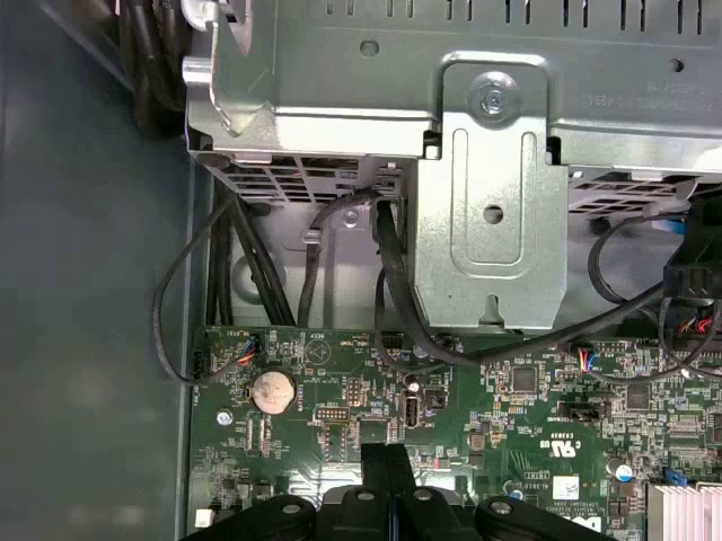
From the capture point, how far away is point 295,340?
22.6cm

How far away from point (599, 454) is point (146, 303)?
0.229 m

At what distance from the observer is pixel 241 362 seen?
8.80 inches

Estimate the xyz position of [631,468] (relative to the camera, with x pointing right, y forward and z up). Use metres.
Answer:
(0.139, 0.226, -0.099)

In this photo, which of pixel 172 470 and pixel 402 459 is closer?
pixel 402 459

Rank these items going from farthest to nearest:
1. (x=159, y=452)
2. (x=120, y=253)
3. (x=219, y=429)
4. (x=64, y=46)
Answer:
(x=219, y=429) > (x=159, y=452) > (x=120, y=253) > (x=64, y=46)

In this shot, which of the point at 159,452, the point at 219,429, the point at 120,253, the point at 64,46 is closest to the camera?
the point at 64,46

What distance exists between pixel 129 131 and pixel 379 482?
0.477 ft

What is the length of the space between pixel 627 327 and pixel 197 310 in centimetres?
22.7

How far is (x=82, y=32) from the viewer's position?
13.2cm

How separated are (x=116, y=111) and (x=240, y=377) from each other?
132 mm

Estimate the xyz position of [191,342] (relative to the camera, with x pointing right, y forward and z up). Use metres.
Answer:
(-0.084, 0.225, -0.034)

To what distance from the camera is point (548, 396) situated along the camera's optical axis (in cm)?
22.7

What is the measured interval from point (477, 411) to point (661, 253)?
0.129 metres

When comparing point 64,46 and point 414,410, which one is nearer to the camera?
point 64,46

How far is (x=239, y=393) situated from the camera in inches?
8.84

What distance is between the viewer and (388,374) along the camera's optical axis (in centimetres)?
22.6

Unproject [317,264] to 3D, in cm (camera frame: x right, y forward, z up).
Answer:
(-2.2, 23.5, 0.6)

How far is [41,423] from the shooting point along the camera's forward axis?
0.390ft

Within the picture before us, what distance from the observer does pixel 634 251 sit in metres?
0.234

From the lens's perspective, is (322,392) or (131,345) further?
(322,392)

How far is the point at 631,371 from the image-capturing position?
0.228 m

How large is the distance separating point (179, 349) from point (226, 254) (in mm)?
53
